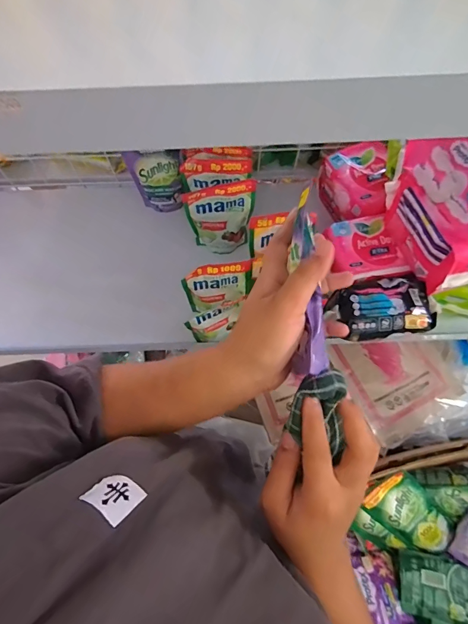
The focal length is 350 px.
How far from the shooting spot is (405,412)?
74.2 centimetres

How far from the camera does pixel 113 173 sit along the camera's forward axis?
611 mm

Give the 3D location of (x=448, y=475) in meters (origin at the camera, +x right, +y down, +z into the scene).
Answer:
(0.330, 0.252, 0.545)

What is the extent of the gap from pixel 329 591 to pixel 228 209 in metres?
0.430

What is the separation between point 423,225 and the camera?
41.1 centimetres

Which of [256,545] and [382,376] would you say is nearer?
[256,545]

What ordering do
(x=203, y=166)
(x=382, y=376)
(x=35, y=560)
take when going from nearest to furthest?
(x=35, y=560)
(x=203, y=166)
(x=382, y=376)

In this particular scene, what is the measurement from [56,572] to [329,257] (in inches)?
9.35

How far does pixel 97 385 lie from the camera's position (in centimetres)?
30.7

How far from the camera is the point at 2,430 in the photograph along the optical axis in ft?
0.776

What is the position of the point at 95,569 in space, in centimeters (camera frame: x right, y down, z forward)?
(-7.1, 13.2, 18.2)

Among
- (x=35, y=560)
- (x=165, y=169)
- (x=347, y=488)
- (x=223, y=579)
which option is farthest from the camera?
(x=165, y=169)

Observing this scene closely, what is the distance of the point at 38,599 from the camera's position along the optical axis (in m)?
0.160

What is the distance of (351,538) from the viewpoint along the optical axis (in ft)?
1.917

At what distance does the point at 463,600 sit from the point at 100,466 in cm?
57.9

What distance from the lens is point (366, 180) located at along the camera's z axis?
20.35 inches

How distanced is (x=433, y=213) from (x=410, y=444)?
534mm

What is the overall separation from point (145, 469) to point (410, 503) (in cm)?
46.7

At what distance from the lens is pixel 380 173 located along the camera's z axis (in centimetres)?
52.3

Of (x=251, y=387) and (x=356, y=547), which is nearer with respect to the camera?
(x=251, y=387)

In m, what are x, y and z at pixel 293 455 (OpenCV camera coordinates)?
(0.047, 0.114, 0.280)

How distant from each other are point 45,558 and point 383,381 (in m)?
0.731
